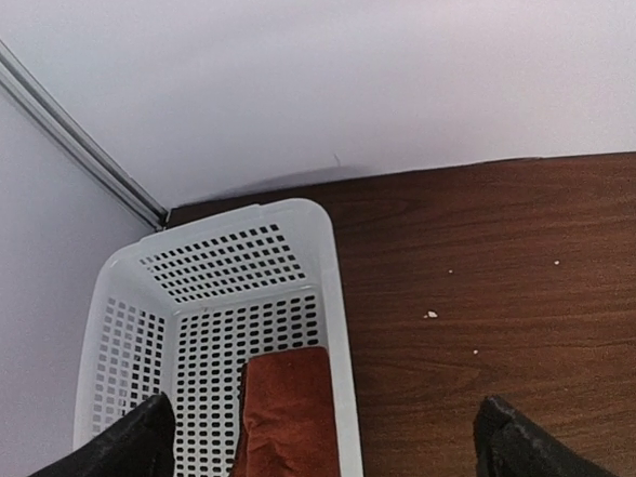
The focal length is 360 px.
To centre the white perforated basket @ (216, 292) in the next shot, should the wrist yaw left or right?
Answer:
left
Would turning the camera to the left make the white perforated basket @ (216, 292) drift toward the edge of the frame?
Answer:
no
